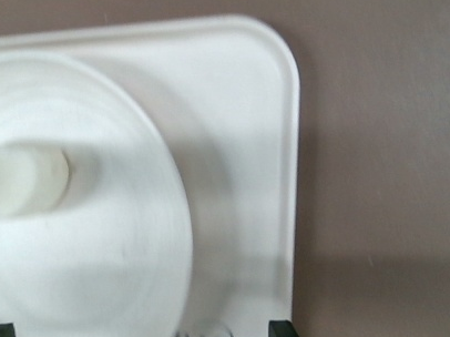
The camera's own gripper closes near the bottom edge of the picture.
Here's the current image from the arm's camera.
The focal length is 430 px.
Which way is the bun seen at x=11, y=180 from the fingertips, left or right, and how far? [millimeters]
72 millimeters left.
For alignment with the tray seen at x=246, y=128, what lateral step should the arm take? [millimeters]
48 millimeters right.
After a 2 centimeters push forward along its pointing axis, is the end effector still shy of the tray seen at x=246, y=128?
Yep.
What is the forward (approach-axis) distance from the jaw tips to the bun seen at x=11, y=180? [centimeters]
Approximately 6.6 centimeters.
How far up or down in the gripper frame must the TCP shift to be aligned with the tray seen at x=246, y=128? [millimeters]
76 millimeters up.
